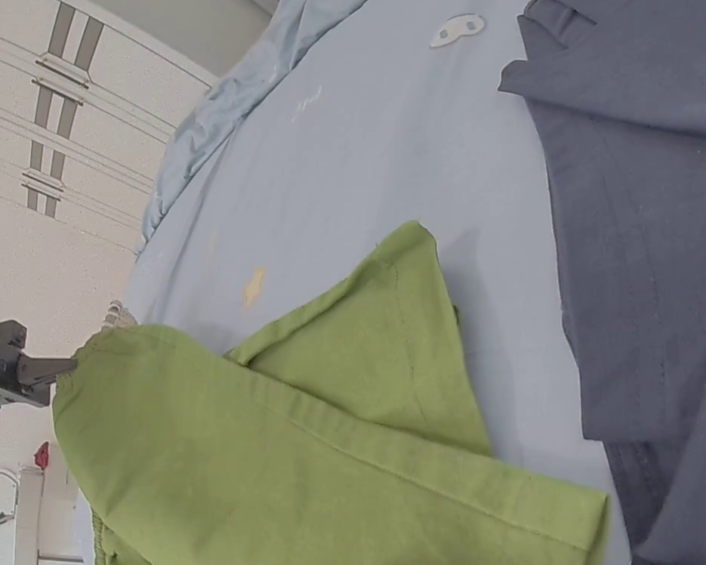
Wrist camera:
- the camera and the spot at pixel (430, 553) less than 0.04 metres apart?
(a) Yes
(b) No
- b
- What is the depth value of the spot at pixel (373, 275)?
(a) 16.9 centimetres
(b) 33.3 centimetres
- a
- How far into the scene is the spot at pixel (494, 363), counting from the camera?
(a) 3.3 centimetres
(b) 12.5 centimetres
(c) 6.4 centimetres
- b
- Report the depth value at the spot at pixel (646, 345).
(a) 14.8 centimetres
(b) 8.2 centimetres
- b
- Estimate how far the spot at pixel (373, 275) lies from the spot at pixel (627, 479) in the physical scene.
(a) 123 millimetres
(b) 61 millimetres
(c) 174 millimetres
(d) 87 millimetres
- a
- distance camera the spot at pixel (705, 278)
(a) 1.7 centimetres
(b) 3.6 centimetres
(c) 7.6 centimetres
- c
